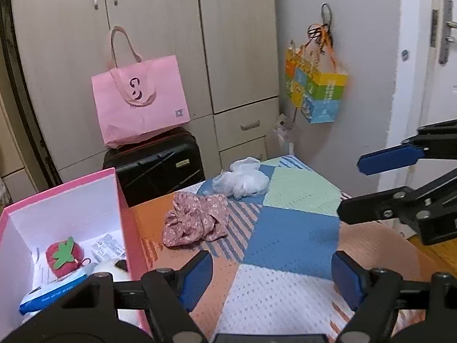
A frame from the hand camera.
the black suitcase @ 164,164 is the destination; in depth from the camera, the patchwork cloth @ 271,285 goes farther
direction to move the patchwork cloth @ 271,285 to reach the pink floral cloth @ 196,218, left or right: left
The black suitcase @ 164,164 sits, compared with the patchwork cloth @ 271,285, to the left in the photo.
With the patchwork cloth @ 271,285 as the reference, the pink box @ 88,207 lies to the left in the picture.
